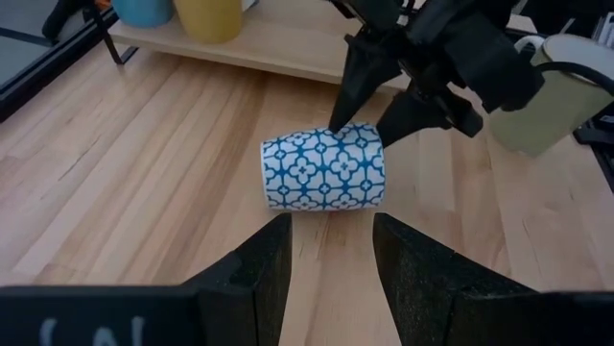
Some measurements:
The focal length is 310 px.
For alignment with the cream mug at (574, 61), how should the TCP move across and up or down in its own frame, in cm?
27.1cm right and 5.8cm up
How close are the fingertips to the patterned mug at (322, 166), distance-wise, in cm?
about 15.7cm
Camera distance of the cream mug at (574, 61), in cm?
about 32.8cm
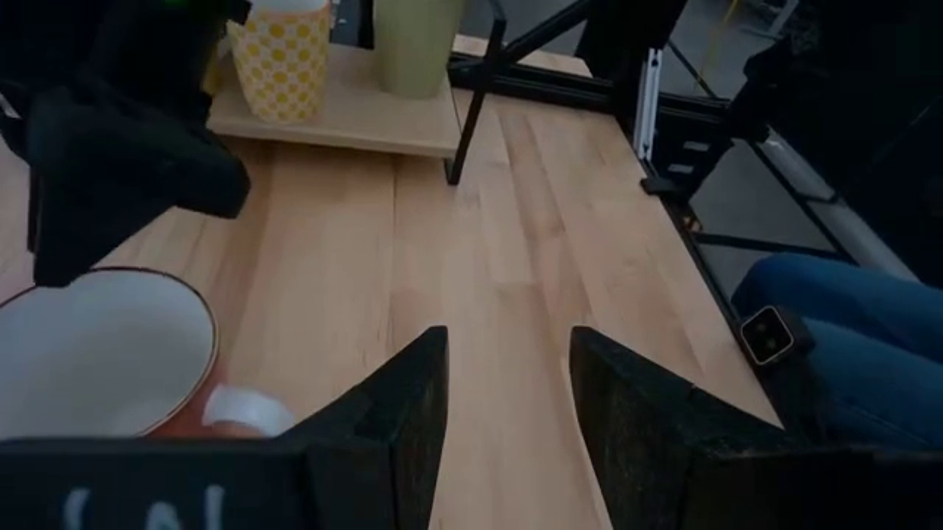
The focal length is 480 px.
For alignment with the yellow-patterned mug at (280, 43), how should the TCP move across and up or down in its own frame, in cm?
17.1cm left and 9.8cm up
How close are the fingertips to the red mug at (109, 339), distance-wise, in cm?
about 21.6cm
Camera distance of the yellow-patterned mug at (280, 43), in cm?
about 38.9cm
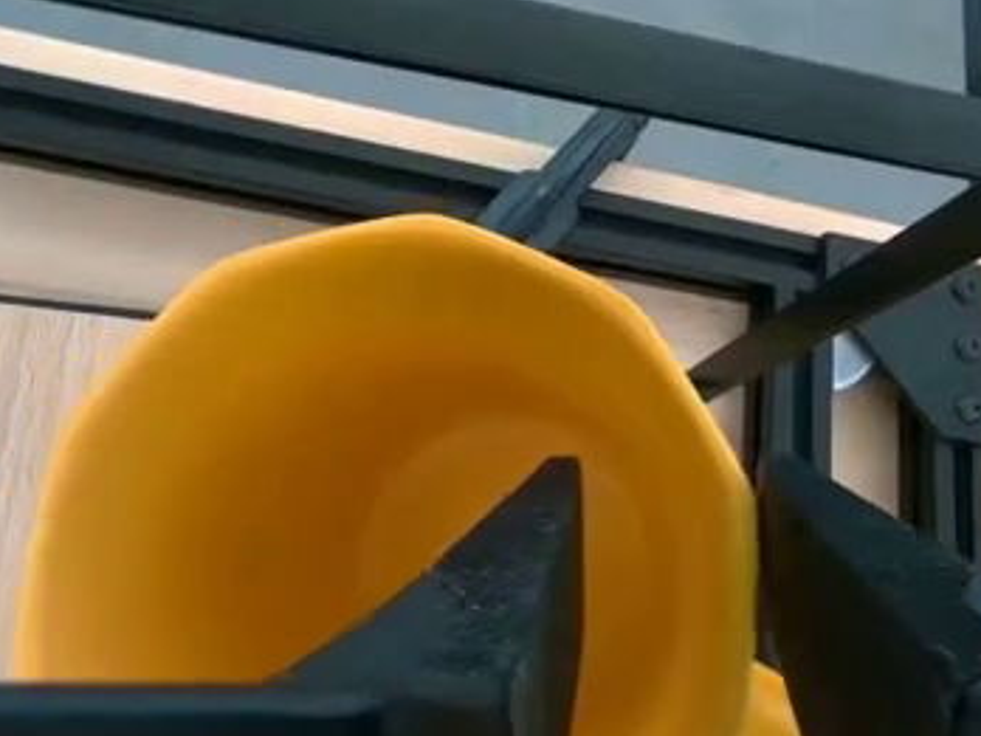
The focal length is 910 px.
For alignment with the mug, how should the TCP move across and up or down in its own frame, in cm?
4.3cm left and 0.7cm up
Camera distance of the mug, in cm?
about 12.1cm
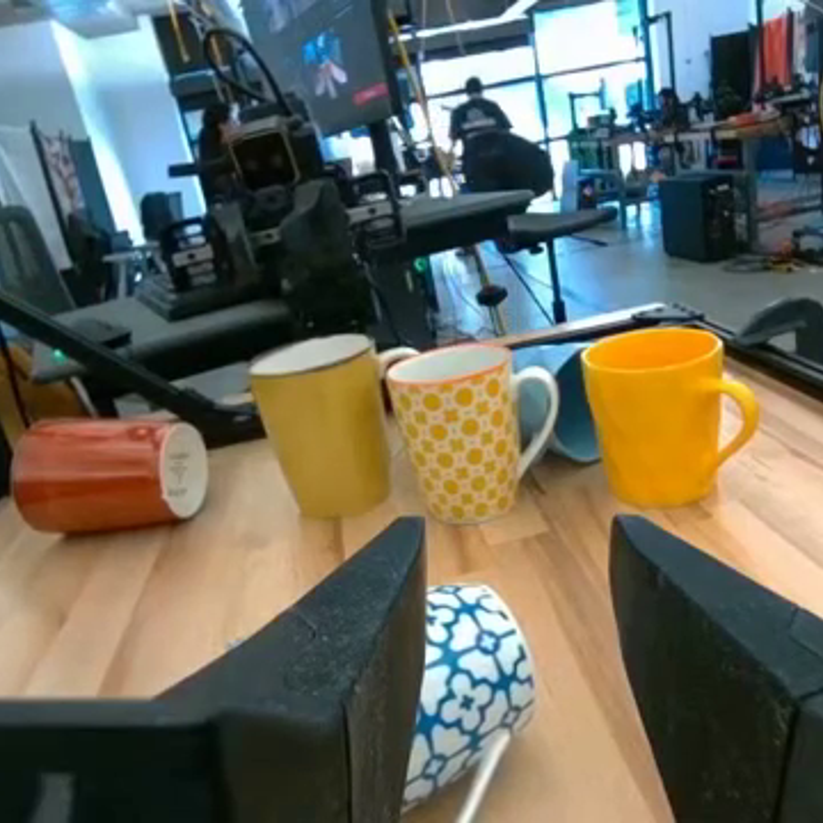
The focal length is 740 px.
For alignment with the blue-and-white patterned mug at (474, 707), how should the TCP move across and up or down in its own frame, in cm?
0.5cm left and 14.1cm down
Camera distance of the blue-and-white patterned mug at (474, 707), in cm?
about 27.4cm
